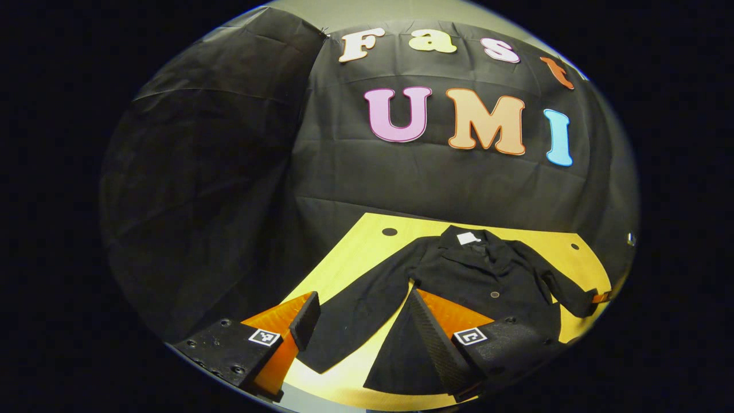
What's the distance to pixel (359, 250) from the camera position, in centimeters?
49.5 cm
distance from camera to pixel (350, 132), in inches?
32.3 in
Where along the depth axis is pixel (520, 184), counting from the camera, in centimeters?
56.9 cm
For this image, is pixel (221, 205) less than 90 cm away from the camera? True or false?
true
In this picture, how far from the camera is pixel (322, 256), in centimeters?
102.3 cm
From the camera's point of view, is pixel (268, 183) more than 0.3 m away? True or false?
true
